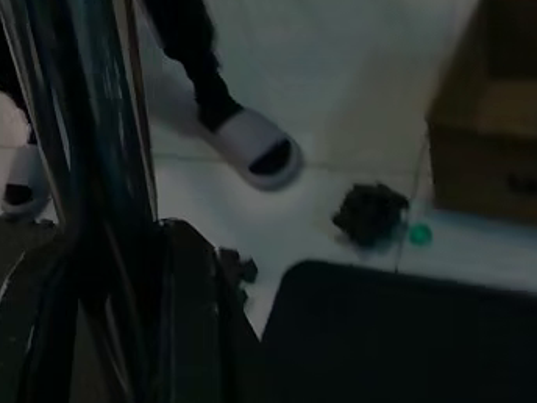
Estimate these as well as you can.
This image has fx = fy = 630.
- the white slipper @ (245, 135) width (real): 8.9 cm
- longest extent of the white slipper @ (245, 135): 13.9 cm
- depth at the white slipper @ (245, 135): 96.9 cm
